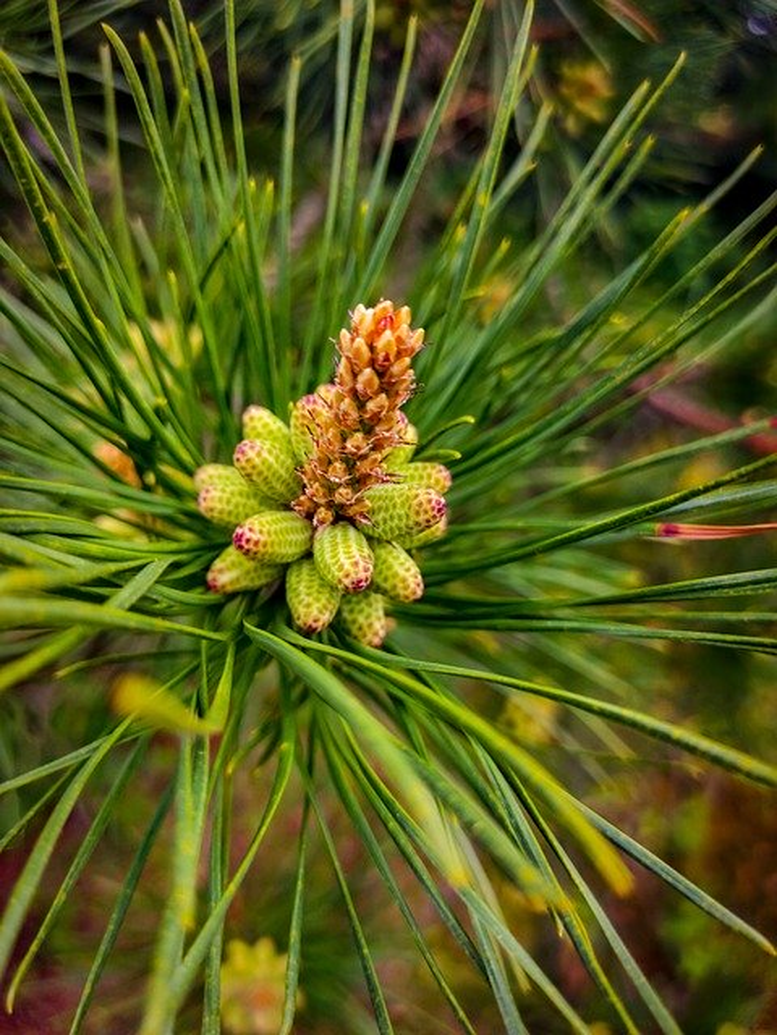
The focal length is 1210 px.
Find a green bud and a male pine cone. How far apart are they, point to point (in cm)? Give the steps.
Green bud: pixel (402, 511), depth ≈ 18.5 cm
Male pine cone: pixel (334, 489), depth ≈ 18.9 cm
Difference across the image ≈ 1.1 cm
Depth difference = 18.9 - 18.5 = 0.4 cm
Distance = √(difference across the image² + depth difference²) = √(1.1² + 0.4²) = 1.2 cm
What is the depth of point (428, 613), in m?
0.204
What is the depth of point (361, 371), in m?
0.172
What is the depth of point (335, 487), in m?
0.189
